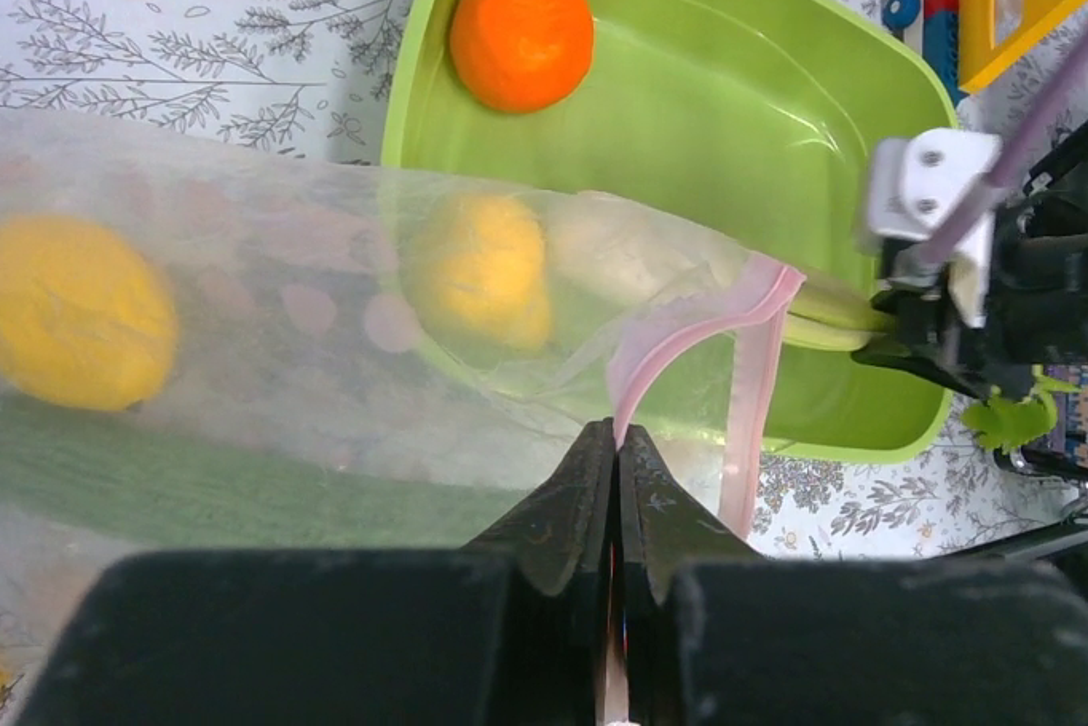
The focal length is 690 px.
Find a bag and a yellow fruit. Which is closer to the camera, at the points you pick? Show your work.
Bag: pixel (291, 351), depth ≈ 31.4 cm
Yellow fruit: pixel (61, 294), depth ≈ 26.9 cm
Compare the depths: 26.9 < 31.4
Closer: yellow fruit
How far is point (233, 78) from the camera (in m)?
0.34
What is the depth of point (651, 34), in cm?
45.2
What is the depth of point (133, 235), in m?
0.29
